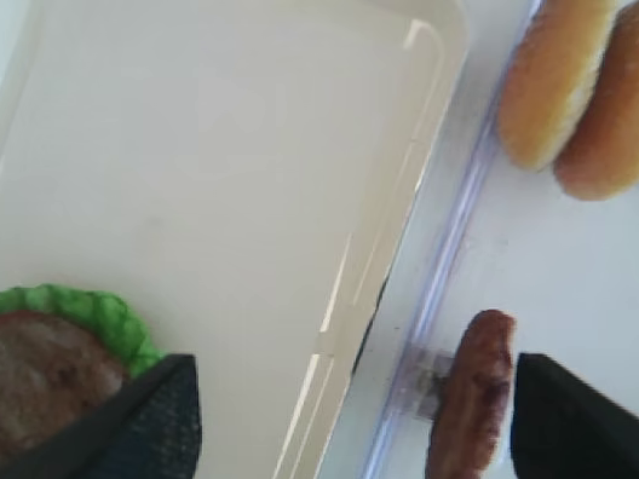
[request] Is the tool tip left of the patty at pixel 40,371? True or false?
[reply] False
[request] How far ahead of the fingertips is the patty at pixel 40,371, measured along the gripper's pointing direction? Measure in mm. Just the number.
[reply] 144
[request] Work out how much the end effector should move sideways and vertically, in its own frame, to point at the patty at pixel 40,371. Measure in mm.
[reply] 150 left / 82 down
